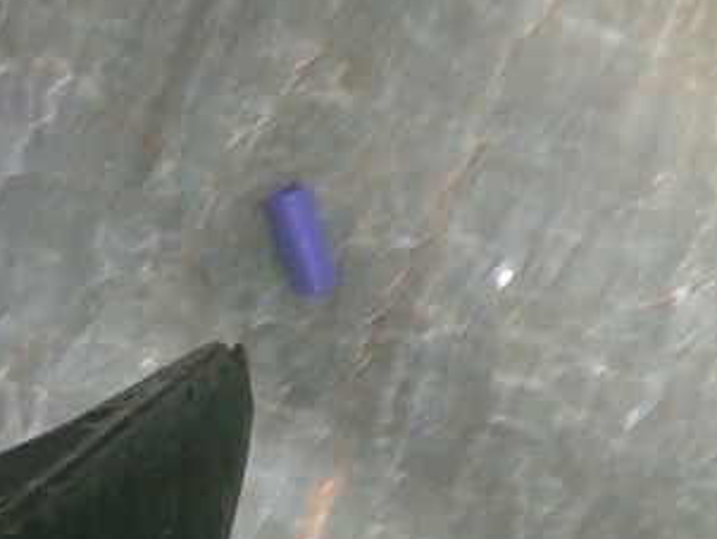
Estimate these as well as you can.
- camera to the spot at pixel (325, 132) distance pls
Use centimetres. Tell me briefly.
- About 30.5 cm.
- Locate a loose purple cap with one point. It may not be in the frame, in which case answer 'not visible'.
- (301, 242)
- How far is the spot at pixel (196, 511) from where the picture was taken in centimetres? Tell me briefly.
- It's 13.3 cm away.
